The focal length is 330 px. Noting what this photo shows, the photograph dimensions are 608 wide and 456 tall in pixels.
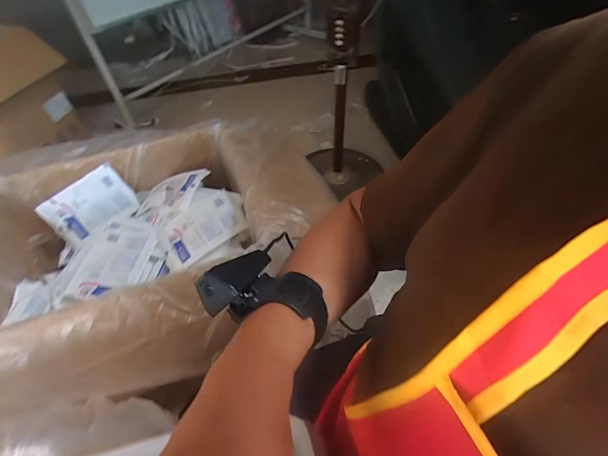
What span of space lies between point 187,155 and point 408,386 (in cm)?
81.0

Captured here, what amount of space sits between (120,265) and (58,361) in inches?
9.12

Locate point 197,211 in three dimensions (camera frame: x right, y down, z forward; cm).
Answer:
(-23.8, -3.6, 74.3)

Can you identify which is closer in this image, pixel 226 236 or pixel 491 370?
pixel 491 370

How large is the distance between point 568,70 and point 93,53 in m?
1.982

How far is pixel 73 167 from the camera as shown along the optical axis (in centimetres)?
79.5

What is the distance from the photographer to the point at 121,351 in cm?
54.8

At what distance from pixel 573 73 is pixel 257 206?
526 millimetres

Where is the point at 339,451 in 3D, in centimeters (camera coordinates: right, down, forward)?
(3.6, 22.9, 34.0)

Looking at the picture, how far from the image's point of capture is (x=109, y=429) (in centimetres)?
41.1

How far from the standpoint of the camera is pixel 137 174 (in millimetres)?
876

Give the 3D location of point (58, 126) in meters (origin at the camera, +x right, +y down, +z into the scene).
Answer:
(-1.312, -0.541, 1.772)

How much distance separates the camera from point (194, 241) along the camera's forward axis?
709 millimetres

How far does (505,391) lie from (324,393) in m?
0.448

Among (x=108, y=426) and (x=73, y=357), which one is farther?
(x=73, y=357)

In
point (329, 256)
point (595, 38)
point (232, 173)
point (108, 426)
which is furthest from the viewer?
point (232, 173)

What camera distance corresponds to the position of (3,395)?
0.481 metres

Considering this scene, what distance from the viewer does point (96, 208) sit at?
83.9 centimetres

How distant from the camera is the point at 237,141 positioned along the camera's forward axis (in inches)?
31.18

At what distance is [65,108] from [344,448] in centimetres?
212.9

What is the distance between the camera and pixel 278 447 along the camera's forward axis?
0.559 feet

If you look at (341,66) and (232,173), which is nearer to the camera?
(232,173)

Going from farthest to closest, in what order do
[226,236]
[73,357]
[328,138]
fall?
[328,138]
[226,236]
[73,357]
